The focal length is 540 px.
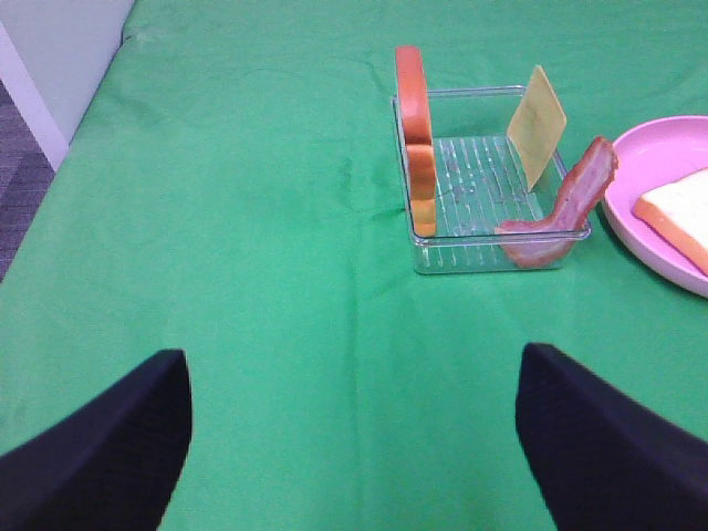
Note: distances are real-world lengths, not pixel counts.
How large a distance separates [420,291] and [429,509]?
0.522 feet

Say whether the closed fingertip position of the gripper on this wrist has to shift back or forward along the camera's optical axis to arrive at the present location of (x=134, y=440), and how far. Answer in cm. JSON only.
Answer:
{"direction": "back", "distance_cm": 2.9}

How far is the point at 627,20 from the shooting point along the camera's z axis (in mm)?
697

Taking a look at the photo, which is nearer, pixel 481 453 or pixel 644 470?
pixel 644 470

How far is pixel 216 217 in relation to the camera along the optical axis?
49.1 centimetres

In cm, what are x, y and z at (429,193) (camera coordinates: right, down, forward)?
(6.1, -3.8, 42.5)

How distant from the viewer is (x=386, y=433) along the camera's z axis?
362mm

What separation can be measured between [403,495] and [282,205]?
0.266 metres

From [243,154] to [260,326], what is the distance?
204mm

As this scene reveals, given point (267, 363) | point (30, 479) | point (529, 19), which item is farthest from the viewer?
point (529, 19)

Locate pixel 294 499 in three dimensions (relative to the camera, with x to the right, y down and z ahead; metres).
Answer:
(-0.035, 0.158, 0.337)

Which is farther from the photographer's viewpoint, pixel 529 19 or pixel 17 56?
pixel 529 19

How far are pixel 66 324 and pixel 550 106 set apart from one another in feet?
1.393

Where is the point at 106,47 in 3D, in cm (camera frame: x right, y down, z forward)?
(-29.1, -23.0, 65.4)

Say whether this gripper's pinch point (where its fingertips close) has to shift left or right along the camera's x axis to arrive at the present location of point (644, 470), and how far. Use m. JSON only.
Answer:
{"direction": "right", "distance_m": 0.040}

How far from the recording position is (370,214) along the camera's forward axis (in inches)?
19.29

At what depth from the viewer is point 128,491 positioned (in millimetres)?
90

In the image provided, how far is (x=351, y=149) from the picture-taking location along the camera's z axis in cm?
54.8

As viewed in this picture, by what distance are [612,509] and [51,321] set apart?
0.435 metres

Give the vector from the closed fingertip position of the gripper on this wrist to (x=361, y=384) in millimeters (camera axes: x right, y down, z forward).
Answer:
(7, 69, 264)

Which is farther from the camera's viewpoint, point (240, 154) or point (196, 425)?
point (240, 154)

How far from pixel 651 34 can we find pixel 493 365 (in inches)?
20.32

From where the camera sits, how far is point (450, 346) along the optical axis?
0.402 meters

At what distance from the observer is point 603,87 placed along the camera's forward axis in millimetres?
605

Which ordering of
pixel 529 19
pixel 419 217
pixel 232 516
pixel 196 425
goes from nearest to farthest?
pixel 232 516
pixel 196 425
pixel 419 217
pixel 529 19

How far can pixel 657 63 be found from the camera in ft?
2.077

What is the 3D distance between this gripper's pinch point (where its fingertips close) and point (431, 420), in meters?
0.267
